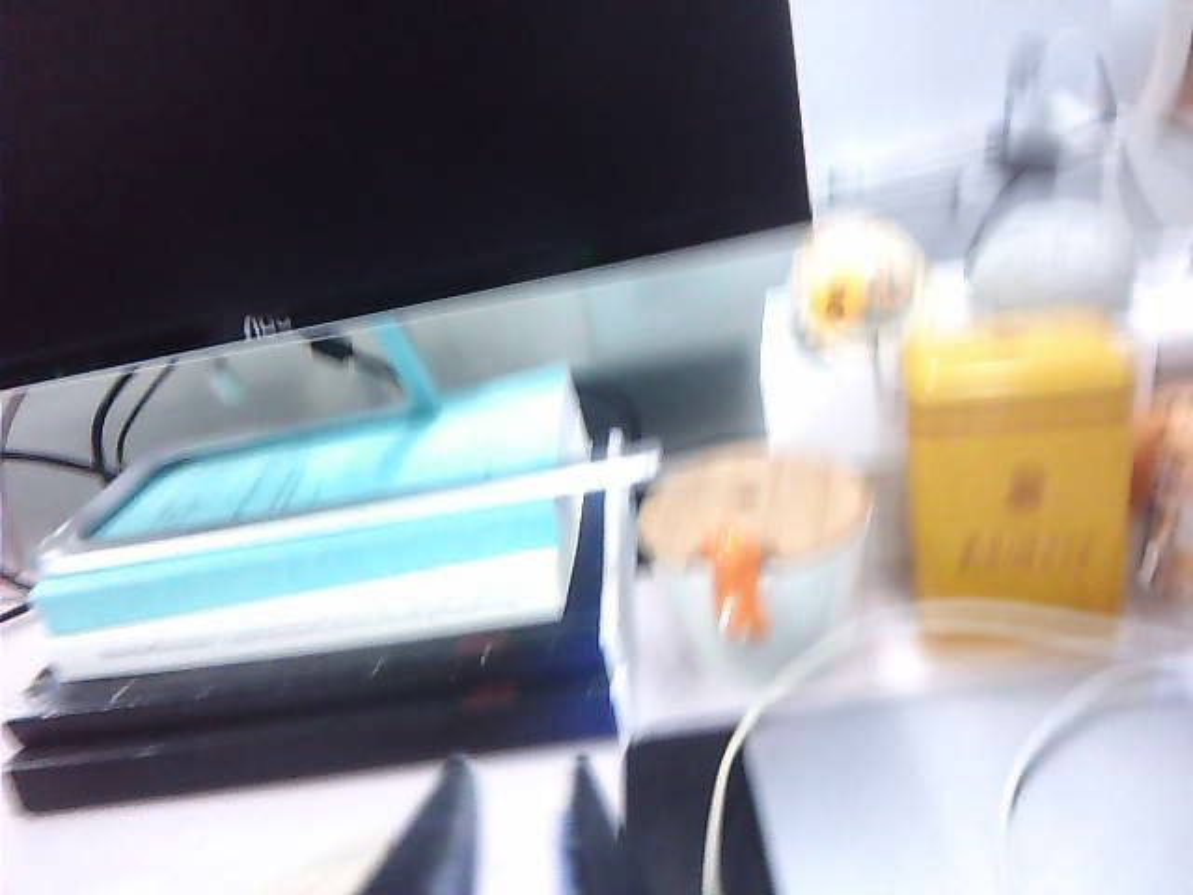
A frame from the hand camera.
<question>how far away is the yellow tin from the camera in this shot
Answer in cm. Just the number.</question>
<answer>33.2</answer>
